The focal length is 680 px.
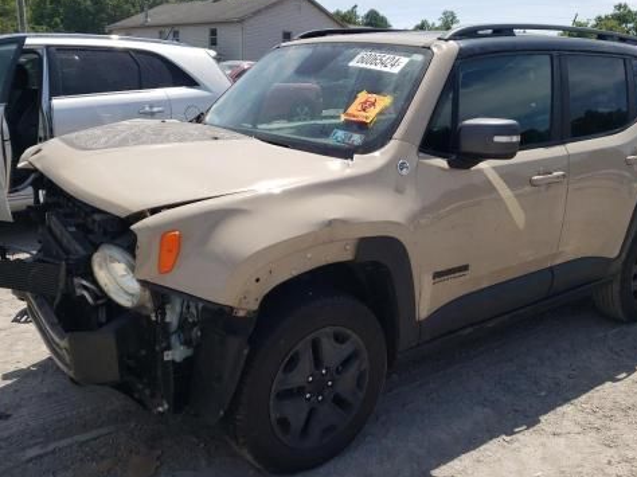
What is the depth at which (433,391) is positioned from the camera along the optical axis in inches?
148

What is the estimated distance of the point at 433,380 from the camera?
3.90m

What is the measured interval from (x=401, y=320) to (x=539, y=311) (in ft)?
4.14

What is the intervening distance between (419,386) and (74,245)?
201 centimetres

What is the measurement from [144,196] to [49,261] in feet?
2.31

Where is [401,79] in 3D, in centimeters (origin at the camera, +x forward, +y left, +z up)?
(329, -40, 77)

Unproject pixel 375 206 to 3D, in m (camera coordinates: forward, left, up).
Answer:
(2.91, -0.25, 0.14)

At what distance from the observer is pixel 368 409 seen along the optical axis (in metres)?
3.14

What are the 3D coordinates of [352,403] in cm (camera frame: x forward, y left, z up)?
(307, -16, -75)

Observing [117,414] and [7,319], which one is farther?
[7,319]

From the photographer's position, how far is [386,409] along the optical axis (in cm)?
356

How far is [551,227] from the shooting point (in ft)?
12.4

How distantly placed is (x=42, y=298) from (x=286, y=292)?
1186 mm

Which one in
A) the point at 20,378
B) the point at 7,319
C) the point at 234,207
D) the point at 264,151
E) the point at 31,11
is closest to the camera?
the point at 234,207

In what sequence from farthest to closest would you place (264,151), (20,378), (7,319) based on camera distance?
(7,319), (20,378), (264,151)

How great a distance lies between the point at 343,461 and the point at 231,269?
1175mm

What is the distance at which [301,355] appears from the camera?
2.86 metres

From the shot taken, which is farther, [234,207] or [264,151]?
[264,151]

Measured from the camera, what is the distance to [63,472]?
3021 millimetres

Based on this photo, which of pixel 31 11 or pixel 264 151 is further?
pixel 31 11

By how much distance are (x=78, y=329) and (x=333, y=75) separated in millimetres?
1783

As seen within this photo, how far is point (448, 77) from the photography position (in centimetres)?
329

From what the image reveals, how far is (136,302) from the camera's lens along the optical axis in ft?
8.54
